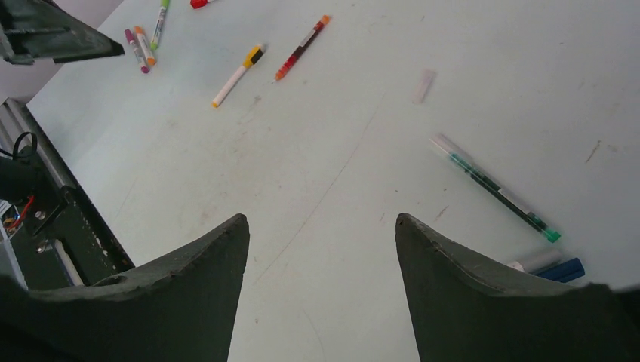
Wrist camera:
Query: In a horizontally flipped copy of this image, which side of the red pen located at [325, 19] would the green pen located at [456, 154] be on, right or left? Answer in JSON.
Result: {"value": "left"}
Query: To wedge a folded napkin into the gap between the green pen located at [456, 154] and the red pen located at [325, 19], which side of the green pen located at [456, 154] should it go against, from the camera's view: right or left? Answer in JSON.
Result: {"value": "left"}
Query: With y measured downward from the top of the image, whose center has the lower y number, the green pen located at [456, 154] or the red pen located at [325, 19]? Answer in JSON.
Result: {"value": "the red pen"}
